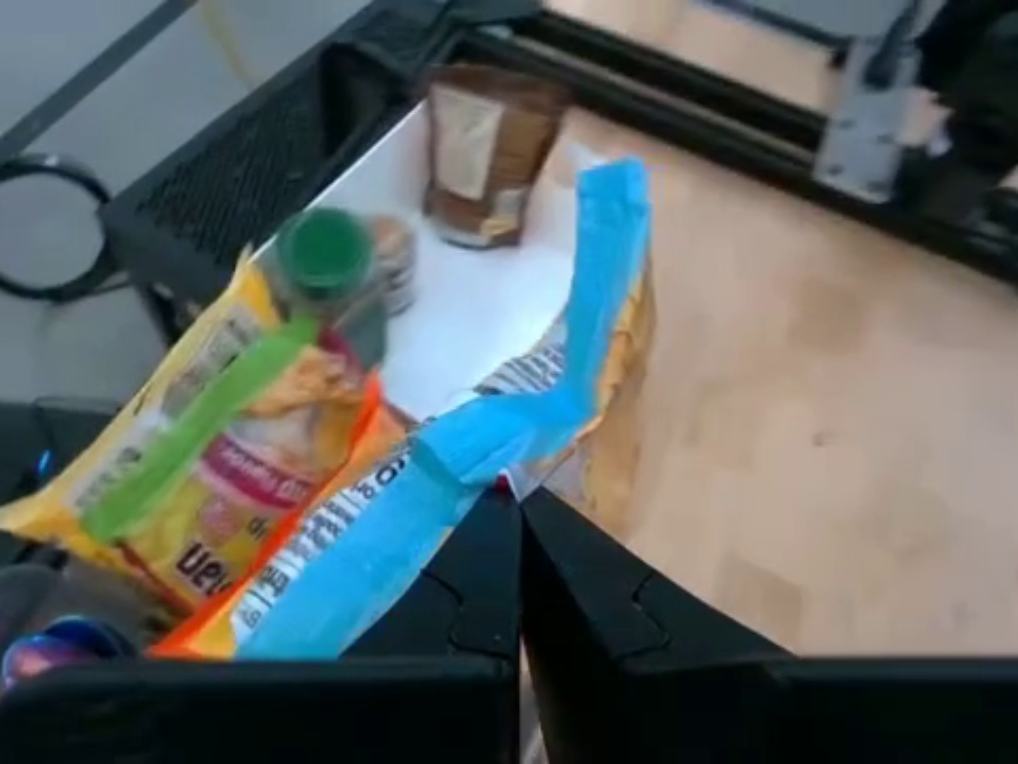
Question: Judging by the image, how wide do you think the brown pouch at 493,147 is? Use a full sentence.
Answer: Edge to edge, the brown pouch at 493,147 spans 2.6 in.

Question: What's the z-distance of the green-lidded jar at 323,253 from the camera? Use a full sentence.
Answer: The green-lidded jar at 323,253 appears at a camera distance of 12.0 in.

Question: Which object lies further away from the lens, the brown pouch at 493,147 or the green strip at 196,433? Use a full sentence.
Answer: Of the two, the brown pouch at 493,147 and the green strip at 196,433, the farther is the brown pouch.

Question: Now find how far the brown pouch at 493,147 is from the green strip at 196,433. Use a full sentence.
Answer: The distance from the green strip at 196,433 to the brown pouch at 493,147 is 9.0 in.

